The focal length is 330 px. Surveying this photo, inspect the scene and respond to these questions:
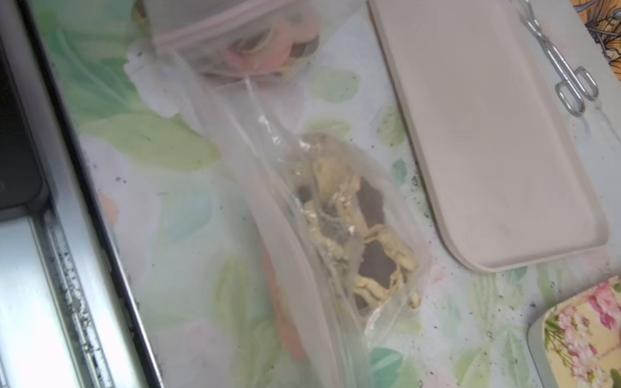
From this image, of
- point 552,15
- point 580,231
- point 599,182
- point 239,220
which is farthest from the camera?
point 552,15

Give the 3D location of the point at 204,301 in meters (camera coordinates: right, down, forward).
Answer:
(-0.050, 0.049, 0.158)

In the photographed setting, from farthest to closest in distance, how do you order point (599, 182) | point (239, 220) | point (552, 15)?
point (552, 15), point (599, 182), point (239, 220)

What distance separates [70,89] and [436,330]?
23.6cm

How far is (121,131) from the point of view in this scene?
0.179m

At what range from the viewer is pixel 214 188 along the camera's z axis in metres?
0.184

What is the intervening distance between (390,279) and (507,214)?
156 mm

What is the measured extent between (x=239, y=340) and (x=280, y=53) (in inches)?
5.77

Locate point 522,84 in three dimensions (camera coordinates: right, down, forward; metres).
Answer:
(0.237, -0.112, 0.362)

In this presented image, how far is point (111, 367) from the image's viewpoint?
13.6 centimetres

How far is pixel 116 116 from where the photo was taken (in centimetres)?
18.1

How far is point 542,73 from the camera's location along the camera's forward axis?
373 mm

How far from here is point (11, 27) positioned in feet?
0.588

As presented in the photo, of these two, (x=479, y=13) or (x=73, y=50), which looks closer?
(x=73, y=50)

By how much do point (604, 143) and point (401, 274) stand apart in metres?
0.401

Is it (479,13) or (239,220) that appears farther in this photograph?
(479,13)

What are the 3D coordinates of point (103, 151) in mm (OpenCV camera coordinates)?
(-98, -18, 171)

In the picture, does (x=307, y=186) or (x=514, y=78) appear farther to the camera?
(x=514, y=78)

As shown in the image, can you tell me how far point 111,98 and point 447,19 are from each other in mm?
316

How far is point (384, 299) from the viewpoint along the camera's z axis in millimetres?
173

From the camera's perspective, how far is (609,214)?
33.8cm

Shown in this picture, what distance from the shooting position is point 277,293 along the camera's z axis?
0.172 meters

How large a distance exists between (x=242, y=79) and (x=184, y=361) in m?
0.150
